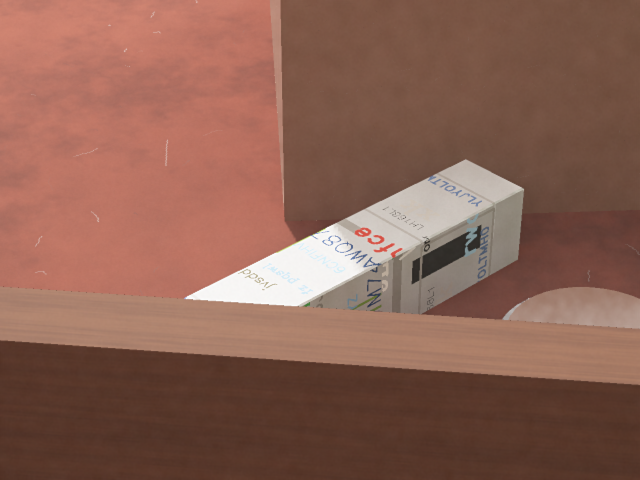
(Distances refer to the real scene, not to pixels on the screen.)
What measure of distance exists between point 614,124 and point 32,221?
1.023ft

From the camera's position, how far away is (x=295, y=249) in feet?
2.242

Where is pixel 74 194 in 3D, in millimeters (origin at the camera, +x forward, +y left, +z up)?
(809, 135, 25)

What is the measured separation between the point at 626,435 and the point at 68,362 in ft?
0.403

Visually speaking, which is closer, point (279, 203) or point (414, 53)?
point (414, 53)

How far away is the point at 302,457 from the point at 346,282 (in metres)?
0.333

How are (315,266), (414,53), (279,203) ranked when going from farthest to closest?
(279,203), (414,53), (315,266)

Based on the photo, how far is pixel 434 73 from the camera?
0.742 metres

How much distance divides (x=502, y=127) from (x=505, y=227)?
0.060 meters

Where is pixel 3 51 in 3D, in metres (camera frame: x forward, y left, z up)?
(0.959, 0.207, 0.123)

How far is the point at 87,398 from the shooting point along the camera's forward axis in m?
0.329

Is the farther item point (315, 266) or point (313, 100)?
point (313, 100)

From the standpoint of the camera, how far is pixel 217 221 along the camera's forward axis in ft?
2.576

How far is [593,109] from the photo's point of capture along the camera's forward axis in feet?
2.488

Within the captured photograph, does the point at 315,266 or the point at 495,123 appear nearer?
the point at 315,266

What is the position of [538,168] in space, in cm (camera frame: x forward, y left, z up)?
(77.6, -11.6, 3.8)

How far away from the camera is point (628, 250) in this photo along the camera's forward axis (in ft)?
2.496

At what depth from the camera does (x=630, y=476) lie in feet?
1.060

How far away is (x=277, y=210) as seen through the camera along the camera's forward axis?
79.4 centimetres

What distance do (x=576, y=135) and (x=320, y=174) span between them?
13.5 cm

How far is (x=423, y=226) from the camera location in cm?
70.0

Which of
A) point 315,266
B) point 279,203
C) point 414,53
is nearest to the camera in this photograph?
point 315,266

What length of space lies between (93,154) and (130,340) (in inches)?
21.08
